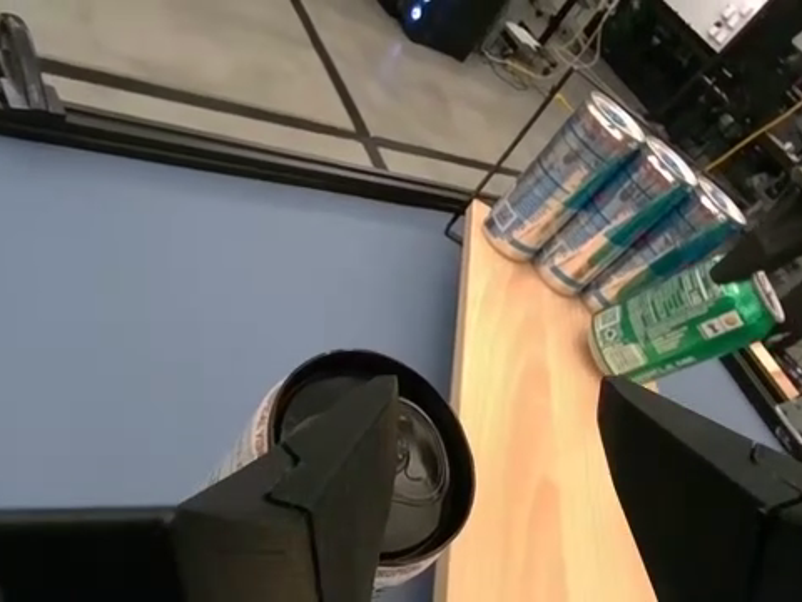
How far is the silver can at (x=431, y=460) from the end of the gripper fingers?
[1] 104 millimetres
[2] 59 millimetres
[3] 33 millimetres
3

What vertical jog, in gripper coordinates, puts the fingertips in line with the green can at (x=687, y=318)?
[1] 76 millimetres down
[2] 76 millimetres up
1

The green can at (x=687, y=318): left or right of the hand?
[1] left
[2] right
2

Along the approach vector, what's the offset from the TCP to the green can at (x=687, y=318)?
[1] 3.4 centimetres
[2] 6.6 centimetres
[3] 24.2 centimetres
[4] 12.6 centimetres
3

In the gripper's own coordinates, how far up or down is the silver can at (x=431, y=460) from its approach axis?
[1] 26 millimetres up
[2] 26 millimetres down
2

